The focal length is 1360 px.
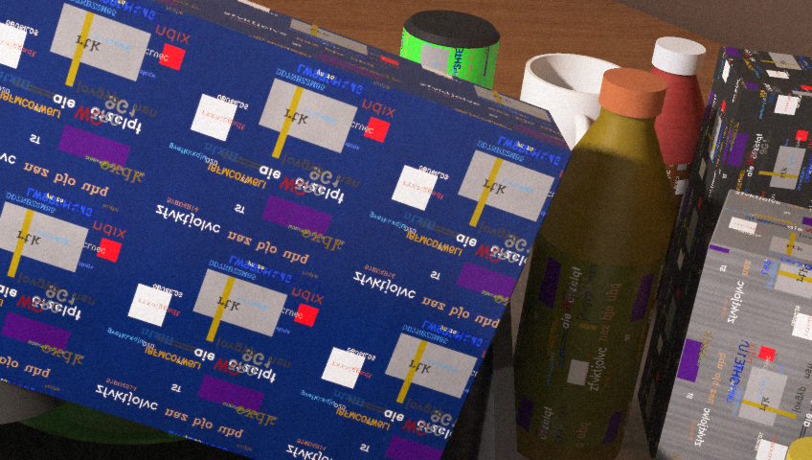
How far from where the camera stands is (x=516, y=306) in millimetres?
841

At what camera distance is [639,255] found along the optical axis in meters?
0.643

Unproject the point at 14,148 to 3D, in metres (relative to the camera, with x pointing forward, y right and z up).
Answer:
(0.508, -0.146, 0.030)

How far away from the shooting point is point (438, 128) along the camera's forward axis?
0.512 m

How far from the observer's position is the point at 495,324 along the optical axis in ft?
1.768

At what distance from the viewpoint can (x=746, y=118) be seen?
0.627 m

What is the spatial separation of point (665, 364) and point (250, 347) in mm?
261

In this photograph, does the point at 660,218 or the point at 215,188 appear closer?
the point at 215,188

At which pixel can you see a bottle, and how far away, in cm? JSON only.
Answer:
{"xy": [595, 280], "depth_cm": 64.7}

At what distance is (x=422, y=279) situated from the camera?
531 millimetres

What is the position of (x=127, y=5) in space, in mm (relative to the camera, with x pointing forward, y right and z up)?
(492, -100, 81)

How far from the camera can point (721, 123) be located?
0.652m

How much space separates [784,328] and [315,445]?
198mm

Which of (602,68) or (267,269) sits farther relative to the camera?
(602,68)

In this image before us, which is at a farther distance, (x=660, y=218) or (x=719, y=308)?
(x=660, y=218)

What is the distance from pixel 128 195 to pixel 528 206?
15.2cm

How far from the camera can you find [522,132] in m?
0.516

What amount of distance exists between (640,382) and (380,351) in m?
0.282
